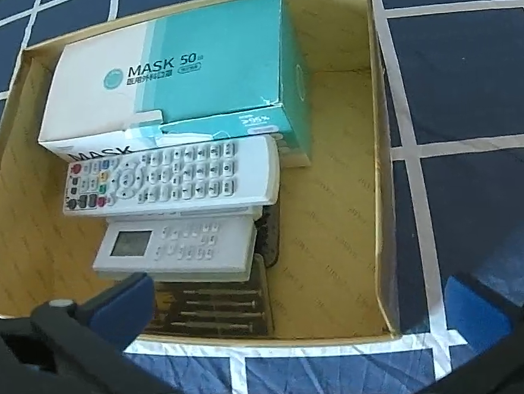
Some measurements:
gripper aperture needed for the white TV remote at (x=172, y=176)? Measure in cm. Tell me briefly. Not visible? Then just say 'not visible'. Probably around 5.0 centimetres.
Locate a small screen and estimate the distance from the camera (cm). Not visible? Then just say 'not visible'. (x=131, y=244), 30.5 centimetres
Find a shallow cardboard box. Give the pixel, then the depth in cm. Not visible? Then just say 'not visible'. (x=380, y=155), 24.8 centimetres
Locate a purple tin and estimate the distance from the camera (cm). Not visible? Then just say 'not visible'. not visible
